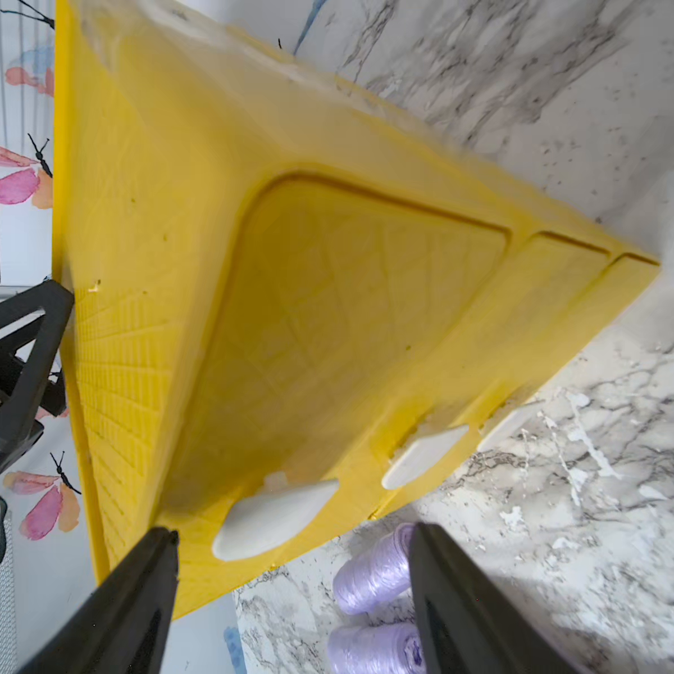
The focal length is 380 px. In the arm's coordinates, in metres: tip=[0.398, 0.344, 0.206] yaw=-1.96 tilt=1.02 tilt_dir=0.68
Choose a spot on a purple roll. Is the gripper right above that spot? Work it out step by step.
Purple roll: pixel (372, 579)
Going straight down, the gripper lands at: (579, 428)
Error right in the picture: about -0.121 m
Error up in the picture: about -0.135 m
Picture right, in the arm's axes = (cos(yaw), sin(yaw)) = (cos(-1.96), sin(-1.96)) = (-0.379, -0.925)
Picture up, in the arm's axes = (-sin(yaw), cos(yaw)) = (0.925, -0.379)
Move = error right * picture right + error up * picture up = -0.121 * (-0.379, -0.925) + (-0.135) * (0.925, -0.379) = (-0.079, 0.163) m
Target = tip + move = (0.398, 0.344) + (-0.079, 0.163) = (0.319, 0.507) m
Length of the move = sqrt((-0.079)^2 + 0.163^2) = 0.181 m
Lined up (within 0.02 m)? 0.181 >= 0.02, so no
